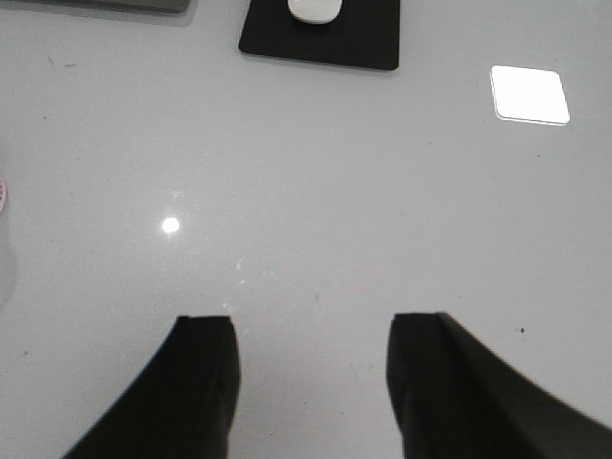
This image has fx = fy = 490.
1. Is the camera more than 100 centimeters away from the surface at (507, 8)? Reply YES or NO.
NO
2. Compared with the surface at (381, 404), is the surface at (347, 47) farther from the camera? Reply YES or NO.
YES
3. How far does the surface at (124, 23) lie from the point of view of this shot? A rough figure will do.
Around 51 centimeters.
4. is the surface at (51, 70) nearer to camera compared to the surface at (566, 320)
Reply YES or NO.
NO
